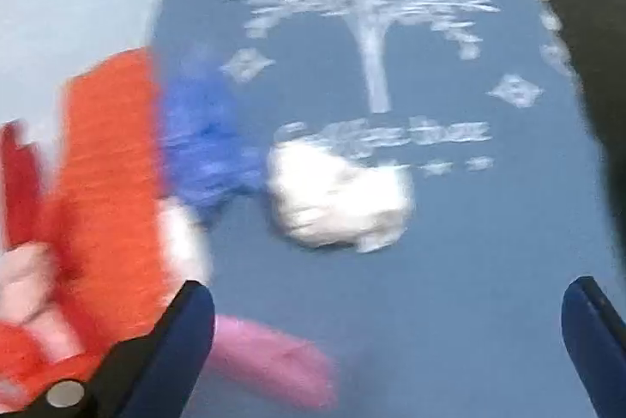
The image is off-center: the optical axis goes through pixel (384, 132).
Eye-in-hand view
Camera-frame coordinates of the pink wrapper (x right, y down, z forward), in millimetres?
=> (-52, 98, 217)
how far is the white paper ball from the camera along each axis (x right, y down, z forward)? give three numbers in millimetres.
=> (-24, 28, 264)
